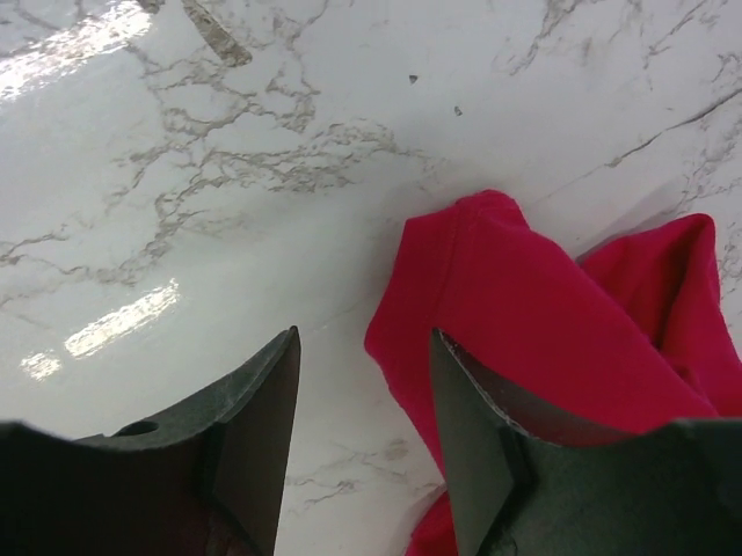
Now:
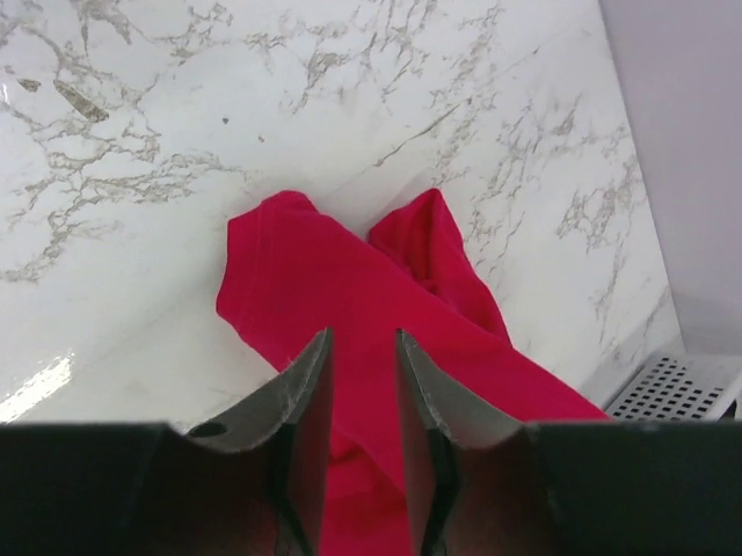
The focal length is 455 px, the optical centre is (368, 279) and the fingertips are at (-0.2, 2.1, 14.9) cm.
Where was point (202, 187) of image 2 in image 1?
[364, 175]
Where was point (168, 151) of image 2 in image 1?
[326, 118]
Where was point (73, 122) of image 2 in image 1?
[203, 64]
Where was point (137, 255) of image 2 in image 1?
[263, 263]
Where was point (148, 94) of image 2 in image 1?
[311, 28]
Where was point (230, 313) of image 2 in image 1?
[381, 349]
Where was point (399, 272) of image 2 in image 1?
[637, 334]
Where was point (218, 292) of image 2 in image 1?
[371, 320]
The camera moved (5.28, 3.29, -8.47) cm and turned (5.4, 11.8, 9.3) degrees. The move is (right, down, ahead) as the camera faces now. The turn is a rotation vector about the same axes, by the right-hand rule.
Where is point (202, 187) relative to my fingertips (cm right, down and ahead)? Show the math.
In image 1: (364, 175)
Lens distortion: small
Corrected for the turn = (364, 175) rotated by (-5.4, -11.8, -9.3) degrees = (256, 227)
Shift in x = 256 - 202 = 54 px
Pixels from centre = 256 - 368 = -112 px
Depth = (focal length * move right - pixels from centre * move ahead) / shift = (455 * 5.28 - (-112) * (-8.47)) / 54 = (2402.4 - 948.64) / 54 = 1453.76 / 54 = 26.9 cm
Right of the camera = (x - centre x) * depth / focal length = (202 - 368) * 26.9 / 455 = -9.8 cm
Down from the camera = (y - centre y) * depth / focal length = (187 - 279) * 26.9 / 455 = -5.4 cm
Offset = (right, down, depth) - fingertips = (-9.8, -5.4, 26.9) - (-0.2, 2.1, 14.9) = (-9.6, -7.5, 12.0) cm
Between the fingers? no
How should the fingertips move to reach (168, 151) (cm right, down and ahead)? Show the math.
In image 1: (326, 118)
Lens distortion: small
Corrected for the turn = (326, 118) rotated by (-5.4, -11.8, -9.3) degrees = (208, 175)
Shift in x = 208 - 168 = 40 px
Pixels from centre = 208 - 368 = -160 px
Depth = (focal length * move right - pixels from centre * move ahead) / shift = (455 * 5.28 - (-160) * (-8.47)) / 40 = (2402.4 - 1355.2) / 40 = 1047.2 / 40 = 26.2 cm
Right of the camera ≈ -11.7 cm
Down from the camera ≈ -7.5 cm
Offset = (right, down, depth) - fingertips = (-11.7, -7.5, 26.2) - (-0.2, 2.1, 14.9) = (-11.5, -9.6, 11.3) cm
Between the fingers? no
